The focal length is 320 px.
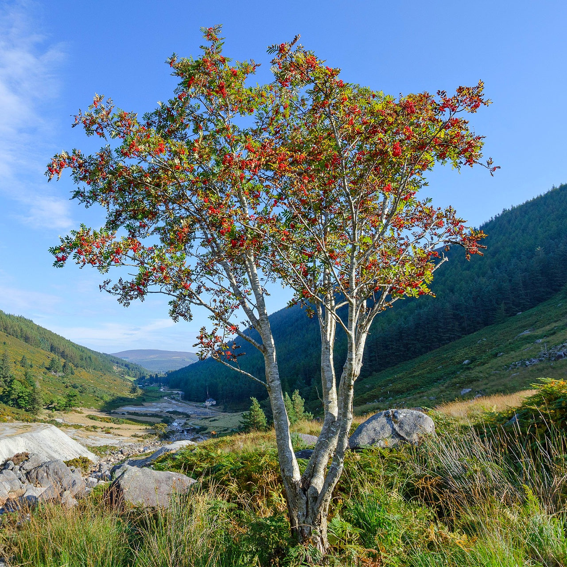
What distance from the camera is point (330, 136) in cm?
541

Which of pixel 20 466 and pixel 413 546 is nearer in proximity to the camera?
pixel 413 546

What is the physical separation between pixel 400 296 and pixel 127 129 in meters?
5.47

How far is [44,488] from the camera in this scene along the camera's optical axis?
1024 cm

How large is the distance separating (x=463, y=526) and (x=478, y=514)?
0.74m

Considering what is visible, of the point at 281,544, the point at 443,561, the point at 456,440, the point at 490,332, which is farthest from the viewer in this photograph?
the point at 490,332

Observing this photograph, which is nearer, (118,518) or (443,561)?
(443,561)

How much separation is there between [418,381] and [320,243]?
4786 cm

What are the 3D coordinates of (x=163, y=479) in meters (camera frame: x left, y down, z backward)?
(2.90, 4.74, -7.84)

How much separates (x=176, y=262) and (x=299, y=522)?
4279mm

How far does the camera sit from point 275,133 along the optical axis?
20.2 feet

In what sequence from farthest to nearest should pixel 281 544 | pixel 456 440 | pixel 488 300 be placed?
pixel 488 300 > pixel 456 440 > pixel 281 544

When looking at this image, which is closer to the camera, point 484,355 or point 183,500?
point 183,500

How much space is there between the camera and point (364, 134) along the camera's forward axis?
4.93 metres

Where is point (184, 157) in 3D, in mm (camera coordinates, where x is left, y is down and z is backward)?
(1630, -2085, -5367)

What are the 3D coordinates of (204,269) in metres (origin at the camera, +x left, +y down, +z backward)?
(1.48, -0.27, -6.06)

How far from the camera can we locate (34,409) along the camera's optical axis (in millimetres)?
72938

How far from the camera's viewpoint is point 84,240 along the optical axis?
5027 millimetres

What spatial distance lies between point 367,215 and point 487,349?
54.3 metres

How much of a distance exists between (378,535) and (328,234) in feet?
15.3

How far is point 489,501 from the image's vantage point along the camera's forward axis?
4418mm

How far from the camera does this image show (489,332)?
61500 millimetres

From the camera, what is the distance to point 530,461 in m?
5.47
